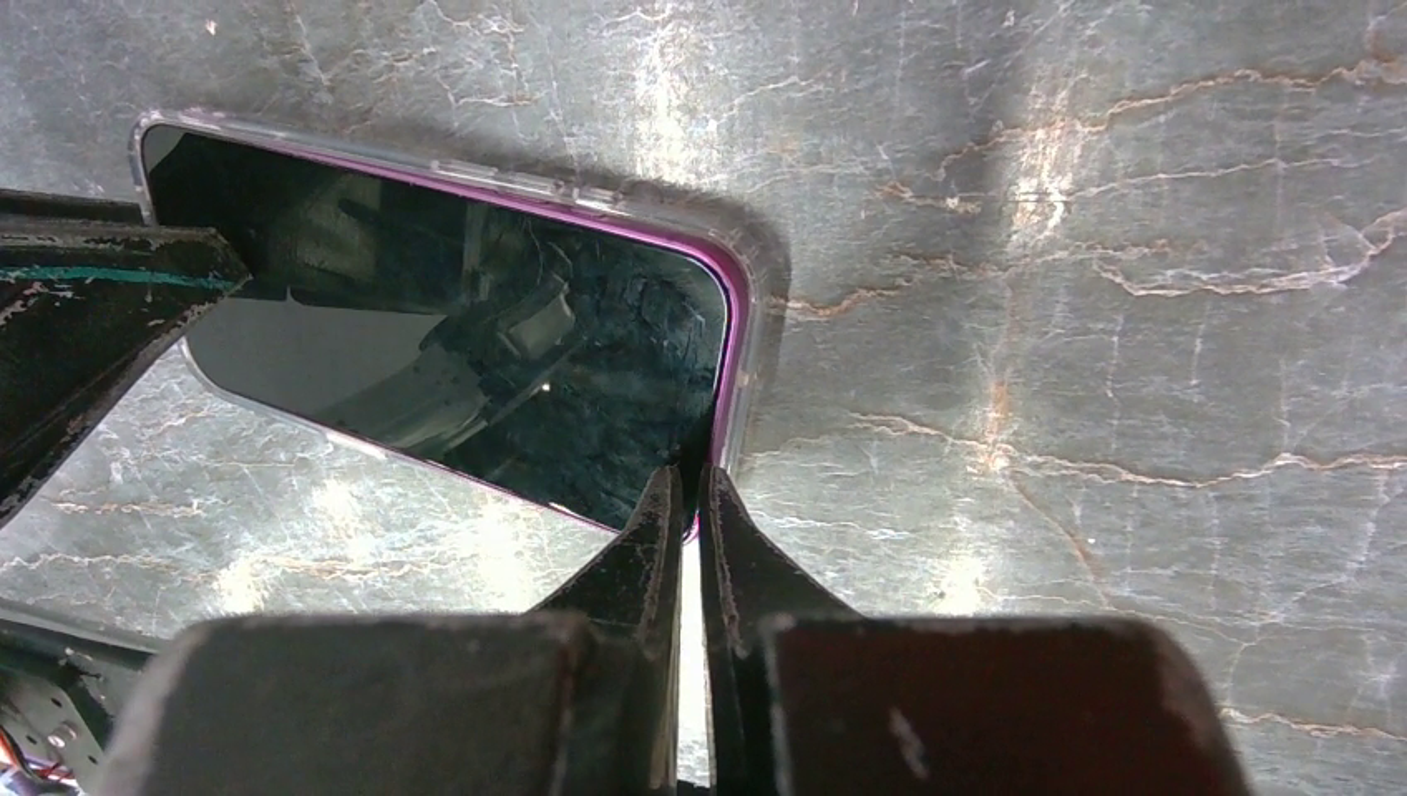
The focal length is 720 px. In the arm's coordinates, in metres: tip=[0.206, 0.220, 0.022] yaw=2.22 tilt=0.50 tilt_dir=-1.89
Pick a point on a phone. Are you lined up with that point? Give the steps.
Phone: pixel (495, 330)
Spot straight below the gripper: (712, 444)
Offset right in the image ≈ -0.048 m
Offset up in the image ≈ 0.025 m
Image right, in the arm's axes = (cos(yaw), sin(yaw)) = (cos(2.22), sin(2.22)) = (-0.605, 0.797)
Image up, in the arm's axes = (-sin(yaw), cos(yaw)) = (-0.797, -0.605)
Move = offset right × image right + offset up × image up = -0.048 × (-0.605, 0.797) + 0.025 × (-0.797, -0.605) = (0.009, -0.053) m
Target = tip + move = (0.206, 0.220) + (0.009, -0.053) = (0.215, 0.167) m
Length of the move = √(0.009² + (-0.053)²) = 0.054 m
Lined up (within 0.02 m)? 0.054 ≥ 0.02, so no
